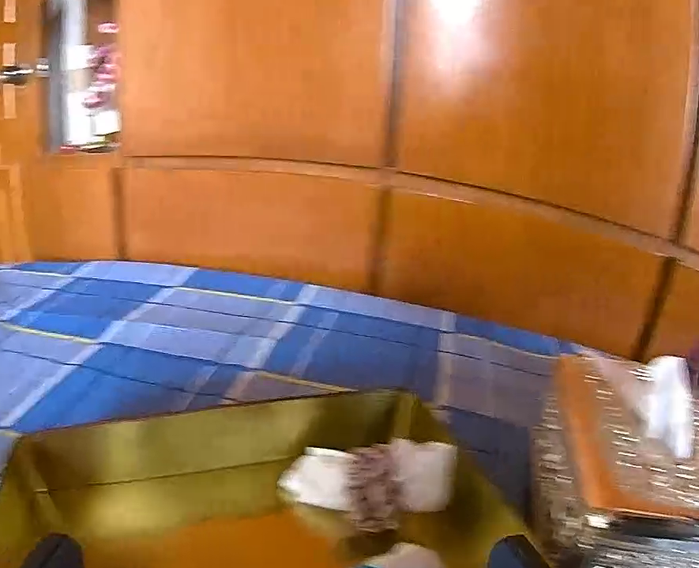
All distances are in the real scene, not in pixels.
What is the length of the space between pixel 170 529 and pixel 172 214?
500 mm

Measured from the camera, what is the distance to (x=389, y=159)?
1.910 feet

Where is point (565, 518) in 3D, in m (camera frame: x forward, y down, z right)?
(0.218, 0.116, 0.119)

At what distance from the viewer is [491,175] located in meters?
0.56

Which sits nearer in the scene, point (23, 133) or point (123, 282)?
point (123, 282)

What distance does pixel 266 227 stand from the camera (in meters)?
0.64

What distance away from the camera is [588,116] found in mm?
513

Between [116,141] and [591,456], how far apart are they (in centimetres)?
75.4

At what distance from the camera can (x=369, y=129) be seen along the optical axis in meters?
0.57

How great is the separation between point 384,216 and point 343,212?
5.2 centimetres

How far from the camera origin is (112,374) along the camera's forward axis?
40.3cm

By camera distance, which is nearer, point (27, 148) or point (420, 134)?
point (420, 134)

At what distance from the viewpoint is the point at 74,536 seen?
9.10 inches

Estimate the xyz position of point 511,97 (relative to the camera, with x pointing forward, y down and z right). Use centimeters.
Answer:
(52.8, -22.7, 19.3)

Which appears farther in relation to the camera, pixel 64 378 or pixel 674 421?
pixel 64 378

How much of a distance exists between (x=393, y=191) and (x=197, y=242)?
282 mm

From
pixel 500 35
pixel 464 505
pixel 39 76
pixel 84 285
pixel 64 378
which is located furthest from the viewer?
pixel 39 76

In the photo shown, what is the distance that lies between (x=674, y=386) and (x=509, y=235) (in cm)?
37.9

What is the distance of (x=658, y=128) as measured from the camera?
1.617ft

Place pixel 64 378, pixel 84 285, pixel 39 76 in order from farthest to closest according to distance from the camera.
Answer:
pixel 39 76
pixel 84 285
pixel 64 378

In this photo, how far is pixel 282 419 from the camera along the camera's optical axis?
311 millimetres

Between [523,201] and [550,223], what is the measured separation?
43mm

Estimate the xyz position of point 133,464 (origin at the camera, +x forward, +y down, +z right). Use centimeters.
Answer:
(27.8, 11.4, -14.1)
